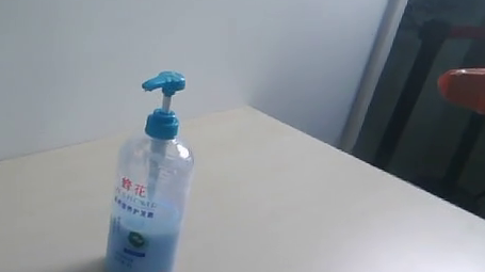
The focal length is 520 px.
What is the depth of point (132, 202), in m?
0.56
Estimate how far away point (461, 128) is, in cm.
220.7
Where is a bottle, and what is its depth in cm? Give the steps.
Pixel: (155, 162)
Edge pixels: (116, 175), (188, 186)
Span in the image = sqrt((188 - 116)^2 + (186 - 175)^2) = 73 px
Actual span ≈ 7.9 cm
Depth = focal length * actual span / span in the image = 520 * 7.9 / 73 = 56.3 cm
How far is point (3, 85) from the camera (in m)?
0.77
